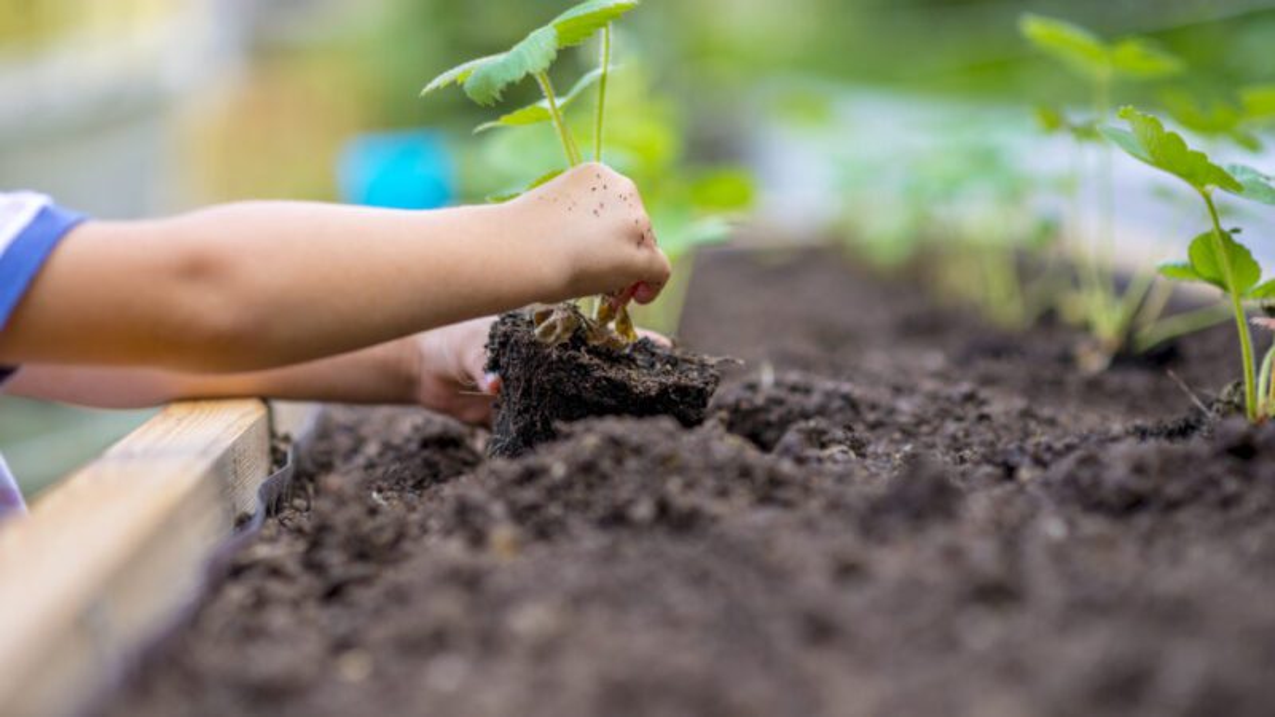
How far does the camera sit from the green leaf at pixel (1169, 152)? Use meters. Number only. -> 0.780
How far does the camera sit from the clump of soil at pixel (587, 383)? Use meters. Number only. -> 0.797
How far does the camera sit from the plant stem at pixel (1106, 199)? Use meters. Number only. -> 1.276
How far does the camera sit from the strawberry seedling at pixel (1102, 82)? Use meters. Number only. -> 1.074
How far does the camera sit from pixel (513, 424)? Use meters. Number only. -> 0.803
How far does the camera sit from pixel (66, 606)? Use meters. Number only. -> 0.609
